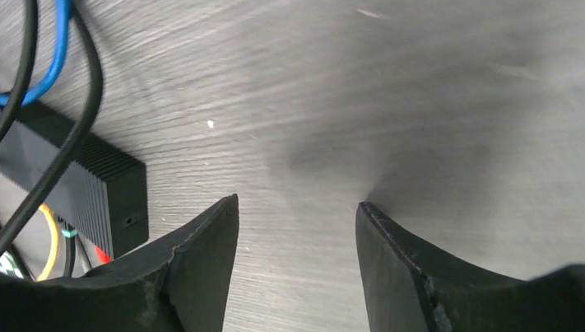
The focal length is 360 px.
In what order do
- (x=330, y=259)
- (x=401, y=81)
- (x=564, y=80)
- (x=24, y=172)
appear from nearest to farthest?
1. (x=564, y=80)
2. (x=401, y=81)
3. (x=330, y=259)
4. (x=24, y=172)

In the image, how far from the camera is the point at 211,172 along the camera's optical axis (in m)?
0.197

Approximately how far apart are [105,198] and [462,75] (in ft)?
0.655

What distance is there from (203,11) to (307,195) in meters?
0.095

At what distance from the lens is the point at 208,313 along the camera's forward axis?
10.0 centimetres

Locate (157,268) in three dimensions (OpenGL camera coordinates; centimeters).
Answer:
(-2.8, -2.2, -7.5)

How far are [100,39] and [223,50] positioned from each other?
9.1cm

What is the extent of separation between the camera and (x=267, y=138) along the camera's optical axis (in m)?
0.167

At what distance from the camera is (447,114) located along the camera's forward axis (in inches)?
4.73

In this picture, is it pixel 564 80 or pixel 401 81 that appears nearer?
pixel 564 80

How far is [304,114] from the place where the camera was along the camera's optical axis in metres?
0.151

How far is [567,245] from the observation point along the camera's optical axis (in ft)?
0.378

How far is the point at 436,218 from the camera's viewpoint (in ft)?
0.448

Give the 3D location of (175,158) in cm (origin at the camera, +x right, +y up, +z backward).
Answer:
(-6.8, 0.4, -20.8)

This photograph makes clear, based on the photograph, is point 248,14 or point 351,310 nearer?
point 248,14

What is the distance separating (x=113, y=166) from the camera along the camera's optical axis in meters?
0.218

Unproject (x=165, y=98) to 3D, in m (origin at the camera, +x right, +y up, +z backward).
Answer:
(-0.068, 0.036, -0.193)

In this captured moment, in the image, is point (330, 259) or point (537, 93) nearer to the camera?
point (537, 93)

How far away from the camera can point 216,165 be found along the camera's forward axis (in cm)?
19.2

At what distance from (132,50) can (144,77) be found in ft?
0.049

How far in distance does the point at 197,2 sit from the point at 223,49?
23mm

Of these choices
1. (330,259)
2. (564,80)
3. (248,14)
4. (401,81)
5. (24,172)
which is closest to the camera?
(564,80)

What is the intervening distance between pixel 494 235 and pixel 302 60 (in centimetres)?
9.8
